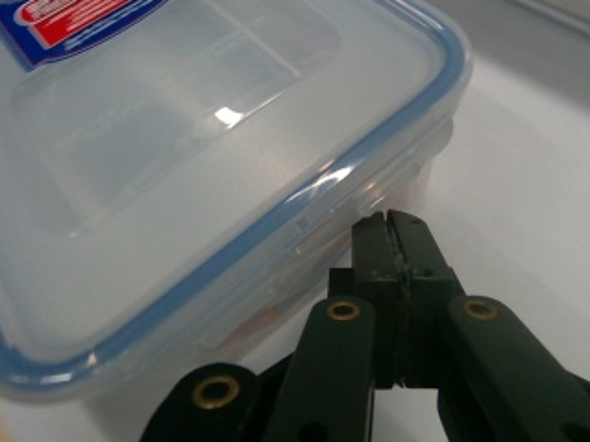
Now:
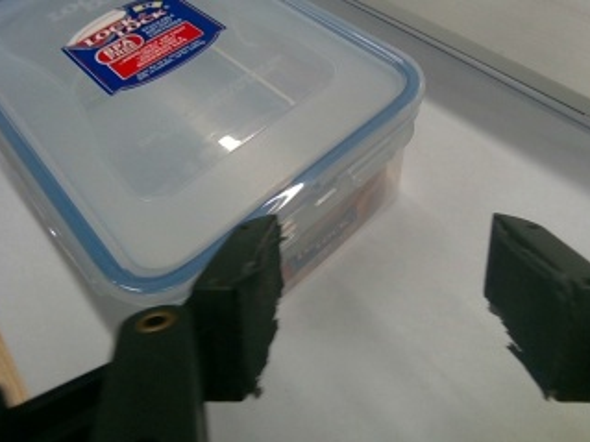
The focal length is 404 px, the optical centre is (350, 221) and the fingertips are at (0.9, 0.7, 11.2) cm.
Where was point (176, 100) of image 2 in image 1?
[139, 67]
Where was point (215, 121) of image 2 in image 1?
[196, 93]
